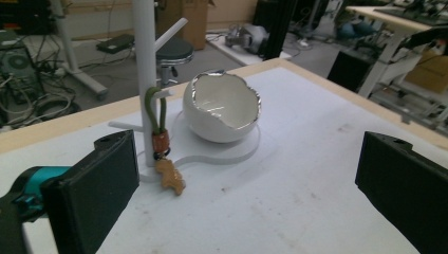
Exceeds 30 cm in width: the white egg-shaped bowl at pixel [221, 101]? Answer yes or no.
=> No.
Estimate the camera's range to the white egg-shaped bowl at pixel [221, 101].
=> About 43.6 cm.
